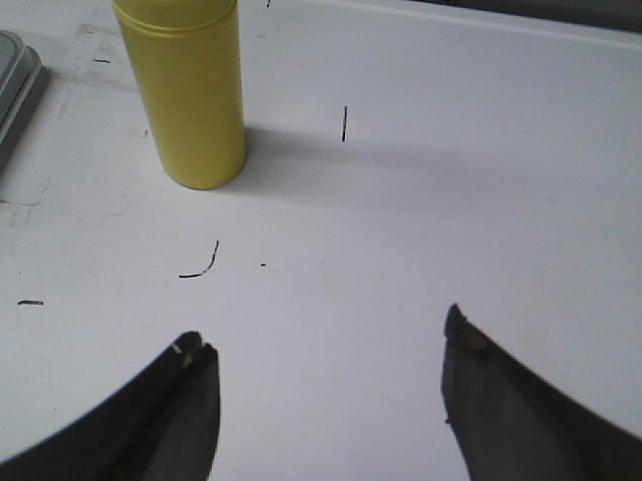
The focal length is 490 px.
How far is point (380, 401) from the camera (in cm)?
30.6
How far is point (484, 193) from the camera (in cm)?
39.0
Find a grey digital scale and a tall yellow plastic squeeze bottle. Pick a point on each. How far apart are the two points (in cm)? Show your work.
Grey digital scale: pixel (21, 65), depth ≈ 36.3 cm
Tall yellow plastic squeeze bottle: pixel (182, 42), depth ≈ 25.0 cm
Gap in the image plane ≈ 15.0 cm
Depth gap = 36.3 − 25.0 = 11.3 cm
Distance = √(gap in the image plane² + depth gap²) = √(15.0² + 11.3²) = 18.8 cm
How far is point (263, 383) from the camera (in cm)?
30.4
